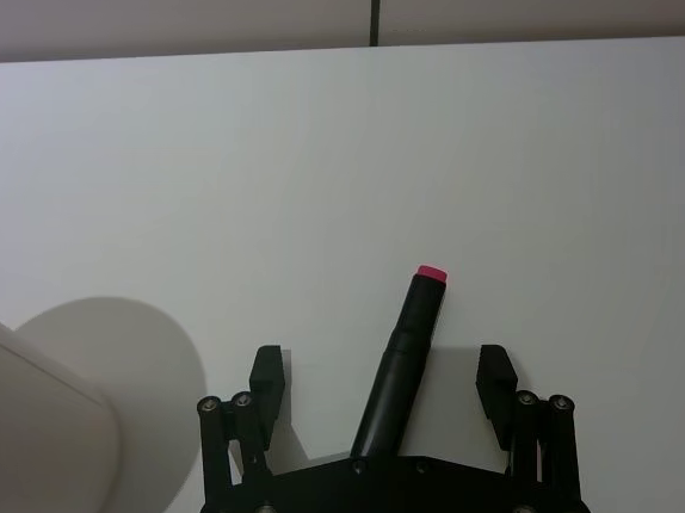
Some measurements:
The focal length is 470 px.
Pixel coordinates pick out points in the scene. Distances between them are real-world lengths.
The spot at (246, 304) and the spot at (49, 100) are 6.0 inches apart.
Subtracting the depth of the spot at (246, 304) from that of the spot at (491, 98) gives 1.8 inches.
From the camera's viewpoint, the farther of the spot at (658, 399) and the spot at (569, 124) is the spot at (569, 124).
The spot at (229, 8) has a depth from the camera of 9.5 inches.
The range from the camera to the spot at (494, 221) is 7.9 inches.
Straight-line distance, the spot at (229, 8) to the spot at (569, 124): 7.1 inches.
